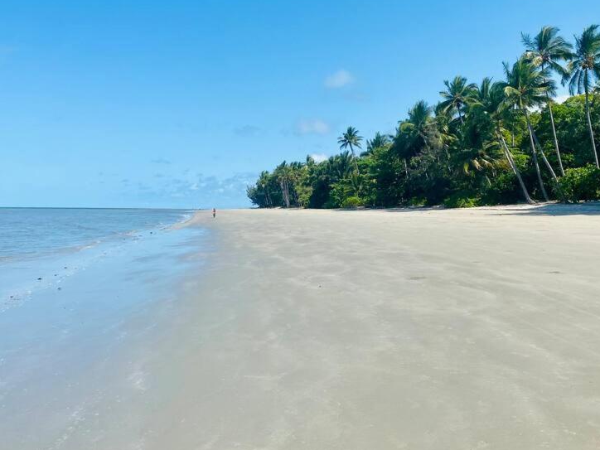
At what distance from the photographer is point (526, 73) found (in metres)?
37.7

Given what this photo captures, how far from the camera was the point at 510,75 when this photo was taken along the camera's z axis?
127ft

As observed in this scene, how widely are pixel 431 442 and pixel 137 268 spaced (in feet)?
34.0

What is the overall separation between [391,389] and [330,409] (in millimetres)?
598

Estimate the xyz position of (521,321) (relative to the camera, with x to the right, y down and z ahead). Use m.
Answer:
(2.64, 1.15, 5.19)

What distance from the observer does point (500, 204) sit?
4351cm

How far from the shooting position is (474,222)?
931 inches

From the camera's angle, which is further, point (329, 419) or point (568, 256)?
point (568, 256)

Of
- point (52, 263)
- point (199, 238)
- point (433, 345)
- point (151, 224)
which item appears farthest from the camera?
point (151, 224)

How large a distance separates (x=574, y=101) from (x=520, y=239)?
4158cm

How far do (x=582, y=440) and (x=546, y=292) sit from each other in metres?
4.31

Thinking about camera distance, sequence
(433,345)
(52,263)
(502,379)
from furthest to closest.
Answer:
(52,263)
(433,345)
(502,379)

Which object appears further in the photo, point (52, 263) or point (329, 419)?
point (52, 263)

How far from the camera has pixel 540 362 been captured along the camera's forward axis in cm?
392

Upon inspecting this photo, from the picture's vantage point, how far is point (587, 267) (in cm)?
840

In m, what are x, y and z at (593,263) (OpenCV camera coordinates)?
(5.80, 0.78, 8.69)

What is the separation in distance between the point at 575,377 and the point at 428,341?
1376mm

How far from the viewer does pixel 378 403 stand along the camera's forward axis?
3276mm

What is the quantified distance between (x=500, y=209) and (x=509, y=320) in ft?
115

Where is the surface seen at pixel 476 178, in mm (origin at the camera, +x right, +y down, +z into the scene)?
(18450, -4819, 45642)

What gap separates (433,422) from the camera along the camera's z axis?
296cm

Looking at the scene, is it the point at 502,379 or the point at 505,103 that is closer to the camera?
the point at 502,379

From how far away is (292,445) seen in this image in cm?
274
